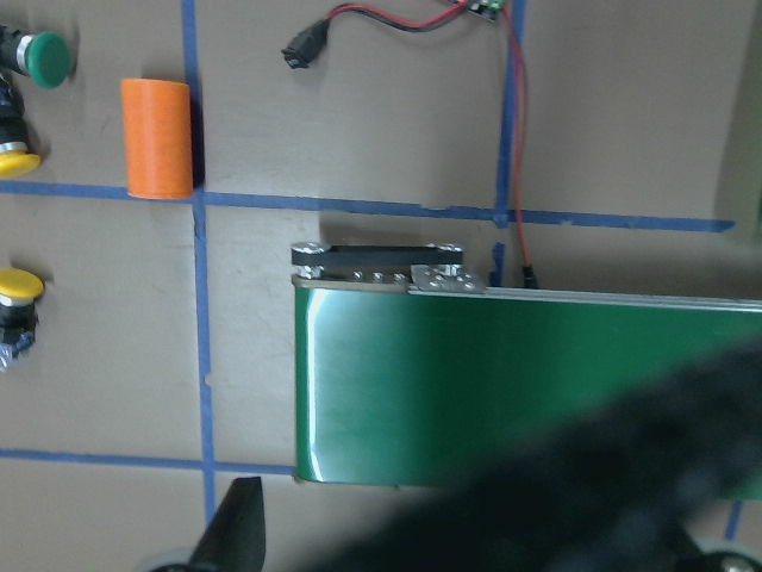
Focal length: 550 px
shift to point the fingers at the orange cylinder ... 17.4 cm left; 15.9 cm up
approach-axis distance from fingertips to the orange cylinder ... 24.3 cm
